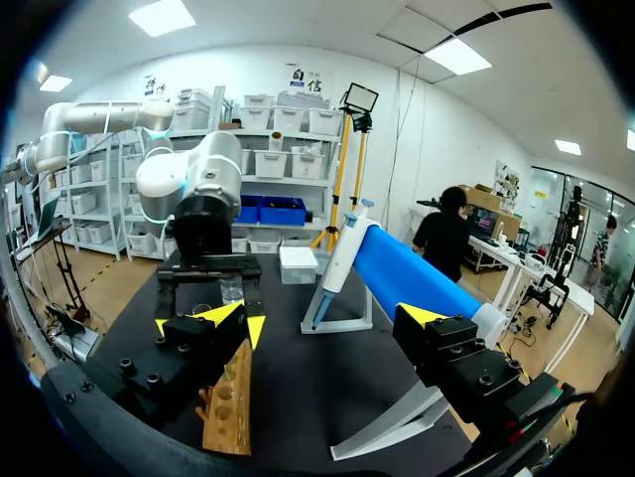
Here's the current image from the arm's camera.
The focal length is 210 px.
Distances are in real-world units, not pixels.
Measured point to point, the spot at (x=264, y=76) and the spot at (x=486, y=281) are 3.87 metres apart.
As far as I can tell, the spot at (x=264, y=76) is 1.84 metres from the camera.
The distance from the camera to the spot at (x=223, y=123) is 1.52 metres.
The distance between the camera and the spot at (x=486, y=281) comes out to 2.19 metres.
